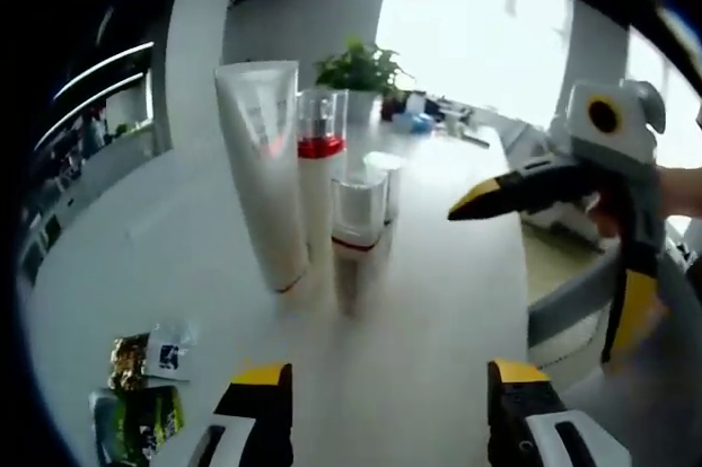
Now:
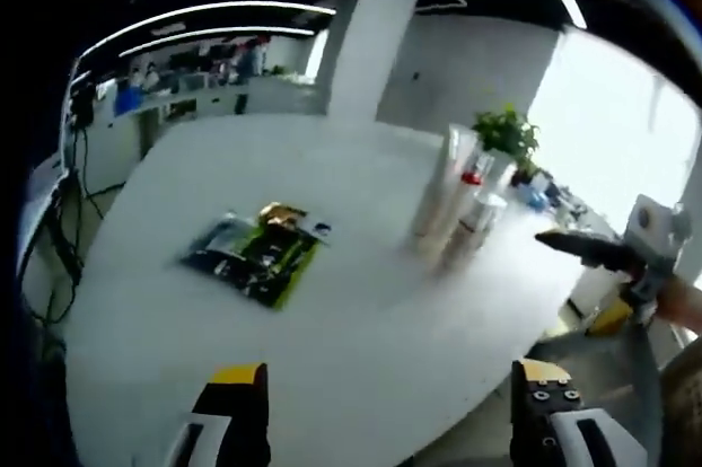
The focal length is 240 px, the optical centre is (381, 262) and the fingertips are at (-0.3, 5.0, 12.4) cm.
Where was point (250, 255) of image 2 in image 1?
[136, 456]
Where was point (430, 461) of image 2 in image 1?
out of view
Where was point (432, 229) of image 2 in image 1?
[301, 266]
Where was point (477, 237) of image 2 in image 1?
[381, 244]
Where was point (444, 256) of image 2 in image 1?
[341, 298]
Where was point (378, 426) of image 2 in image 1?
out of view
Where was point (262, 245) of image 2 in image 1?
[134, 431]
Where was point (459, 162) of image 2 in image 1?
[287, 131]
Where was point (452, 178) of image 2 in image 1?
[280, 168]
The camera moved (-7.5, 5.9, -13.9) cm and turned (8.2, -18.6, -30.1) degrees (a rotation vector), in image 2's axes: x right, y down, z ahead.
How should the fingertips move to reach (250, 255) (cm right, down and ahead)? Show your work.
Match in image 1: (136, 456)
Lens distortion: too large to triangulate
Depth by eye ≈ 24.9 cm
Right of the camera ≈ -15.2 cm
Down from the camera ≈ -0.8 cm
Offset = (right, down, depth) - fingertips = (-15.2, -0.8, 24.9) - (-0.3, 5.0, 12.4) = (-14.9, -5.8, 12.5) cm
Is that point where the fingertips would close? no
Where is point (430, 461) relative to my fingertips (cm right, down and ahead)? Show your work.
Match in image 1: out of view, so can't triangulate
Depth by eye ≈ 14.9 cm
Right of the camera ≈ 4.2 cm
Down from the camera ≈ 17.1 cm
Offset = (right, down, depth) - fingertips = (4.2, 17.1, 14.9) - (-0.3, 5.0, 12.4) = (4.5, 12.1, 2.5) cm
Is that point where the fingertips would close? no
